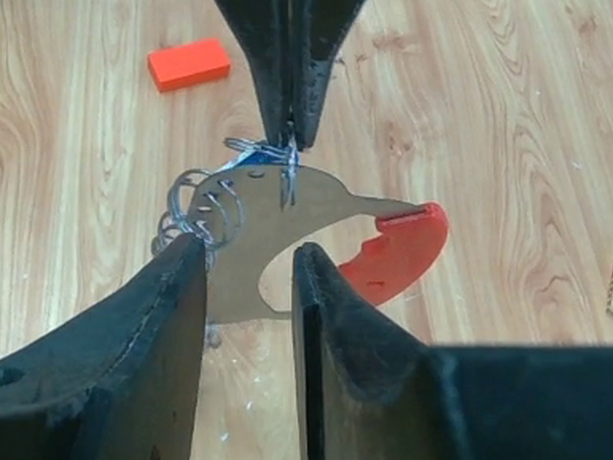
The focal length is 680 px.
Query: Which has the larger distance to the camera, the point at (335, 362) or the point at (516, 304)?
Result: the point at (516, 304)
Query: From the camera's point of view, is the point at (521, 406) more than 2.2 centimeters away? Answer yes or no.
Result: yes
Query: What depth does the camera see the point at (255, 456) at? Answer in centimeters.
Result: 36.7 centimeters
